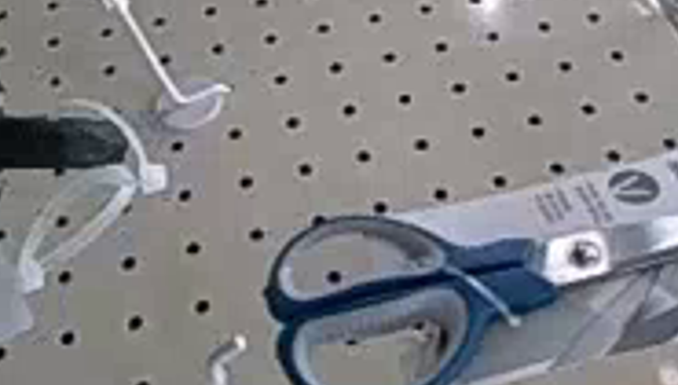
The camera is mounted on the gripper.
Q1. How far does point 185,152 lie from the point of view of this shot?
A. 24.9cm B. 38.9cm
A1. B

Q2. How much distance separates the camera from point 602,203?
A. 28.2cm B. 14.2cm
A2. A

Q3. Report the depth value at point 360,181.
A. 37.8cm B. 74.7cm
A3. A

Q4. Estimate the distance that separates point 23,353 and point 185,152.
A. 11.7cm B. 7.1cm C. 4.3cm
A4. A

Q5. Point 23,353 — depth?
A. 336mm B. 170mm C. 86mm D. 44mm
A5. A

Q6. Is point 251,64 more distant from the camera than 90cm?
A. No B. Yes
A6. A

